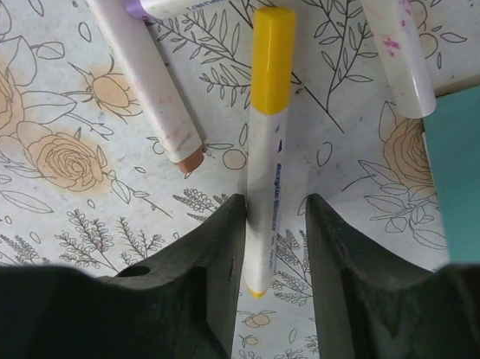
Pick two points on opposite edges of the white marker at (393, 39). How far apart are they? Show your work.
Real size ≈ 1.2 cm
Opposite edges: (376, 45), (417, 31)
Size in the image = √((417 − 376)² + (45 − 31)²) = 43 px
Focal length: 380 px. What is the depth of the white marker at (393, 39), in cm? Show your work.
Distance from the camera = focal length × real size ÷ size in the image = 380 × 1.2 ÷ 43 = 10.6 cm
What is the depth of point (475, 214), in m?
0.149
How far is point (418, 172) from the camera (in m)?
0.143
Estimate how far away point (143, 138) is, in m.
0.138
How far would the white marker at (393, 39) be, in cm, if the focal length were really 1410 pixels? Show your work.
Distance from the camera = focal length × real size ÷ size in the image = 1410 × 1.2 ÷ 43 = 39.3 cm
